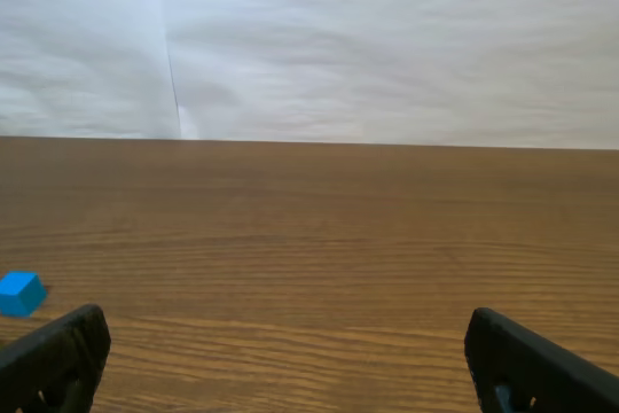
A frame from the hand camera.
Could you tell me how far to the left or right the small blue plastic cube is from the fingers? Reply in plain English.
Answer: The TCP must translate sideways to align with the small blue plastic cube, by 0.227 m left.
how far in front of the tool tip is the small blue plastic cube, along the approach
Reply in plain English.
Answer: The axial distance from the jaws to the small blue plastic cube is 0.164 m.
